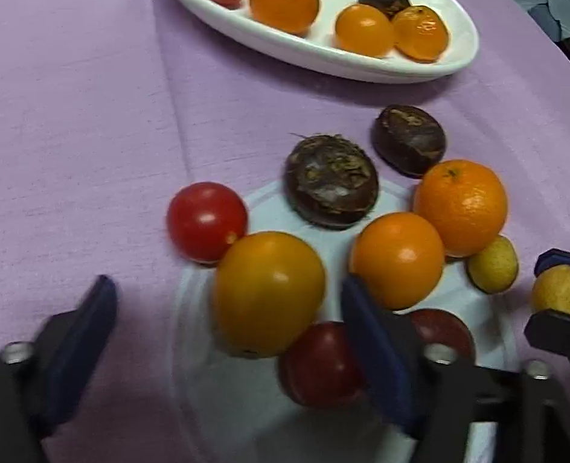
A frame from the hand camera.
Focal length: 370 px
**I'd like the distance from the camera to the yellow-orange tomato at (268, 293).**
The yellow-orange tomato at (268, 293) sits about 10.9 centimetres away.

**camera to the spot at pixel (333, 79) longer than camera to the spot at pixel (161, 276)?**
Yep.

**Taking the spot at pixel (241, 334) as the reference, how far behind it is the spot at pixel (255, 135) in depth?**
About 6.0 centimetres.

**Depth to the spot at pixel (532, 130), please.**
I'd estimate 23.8 centimetres.

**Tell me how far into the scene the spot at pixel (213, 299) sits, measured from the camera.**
I'd say 11.8 centimetres.

